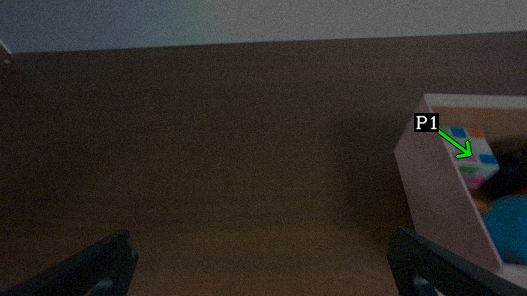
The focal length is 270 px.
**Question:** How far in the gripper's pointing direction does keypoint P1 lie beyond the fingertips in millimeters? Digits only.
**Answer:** 196

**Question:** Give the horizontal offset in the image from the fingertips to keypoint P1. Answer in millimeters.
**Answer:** right by 231

